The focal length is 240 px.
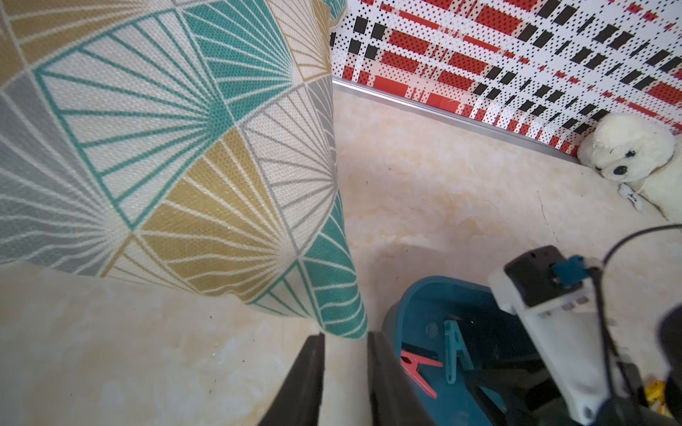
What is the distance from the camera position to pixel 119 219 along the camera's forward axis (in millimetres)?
114

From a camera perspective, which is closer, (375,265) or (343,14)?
(375,265)

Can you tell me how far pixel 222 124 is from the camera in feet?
0.423

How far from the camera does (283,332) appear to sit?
0.759ft

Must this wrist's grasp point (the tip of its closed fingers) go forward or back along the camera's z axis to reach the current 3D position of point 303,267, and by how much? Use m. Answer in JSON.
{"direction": "forward", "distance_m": 0.044}

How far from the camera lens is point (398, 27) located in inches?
15.42

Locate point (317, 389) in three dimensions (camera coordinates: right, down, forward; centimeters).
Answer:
(-0.9, 5.4, 7.7)

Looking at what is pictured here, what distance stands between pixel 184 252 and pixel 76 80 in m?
0.085

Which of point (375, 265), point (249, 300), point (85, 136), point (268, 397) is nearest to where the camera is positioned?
point (85, 136)

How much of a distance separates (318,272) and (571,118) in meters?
0.653

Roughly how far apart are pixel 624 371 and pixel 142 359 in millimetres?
352

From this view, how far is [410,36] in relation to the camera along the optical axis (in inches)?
15.83

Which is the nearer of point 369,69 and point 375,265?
point 375,265

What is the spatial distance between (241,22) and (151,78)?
2.97 inches

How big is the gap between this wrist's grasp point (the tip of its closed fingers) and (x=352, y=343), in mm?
168

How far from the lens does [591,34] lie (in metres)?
0.377

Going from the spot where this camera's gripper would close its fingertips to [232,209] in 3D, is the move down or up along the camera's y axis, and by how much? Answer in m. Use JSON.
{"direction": "up", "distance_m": 0.051}

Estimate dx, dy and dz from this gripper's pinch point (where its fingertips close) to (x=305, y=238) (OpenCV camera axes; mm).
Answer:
(-23, -36, 45)

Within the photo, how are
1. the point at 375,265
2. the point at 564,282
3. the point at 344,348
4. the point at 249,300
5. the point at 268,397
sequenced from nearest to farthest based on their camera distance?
the point at 249,300
the point at 564,282
the point at 268,397
the point at 344,348
the point at 375,265

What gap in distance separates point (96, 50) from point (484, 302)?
0.342 meters

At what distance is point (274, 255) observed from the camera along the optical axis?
136 mm

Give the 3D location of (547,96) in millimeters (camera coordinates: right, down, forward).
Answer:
(401, -211, 472)

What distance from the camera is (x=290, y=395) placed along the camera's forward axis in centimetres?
6.3

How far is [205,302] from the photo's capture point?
0.735 feet

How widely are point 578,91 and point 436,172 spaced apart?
34.5 cm

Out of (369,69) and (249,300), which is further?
(369,69)

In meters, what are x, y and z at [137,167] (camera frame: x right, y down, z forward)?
(-0.098, -0.019, 0.113)
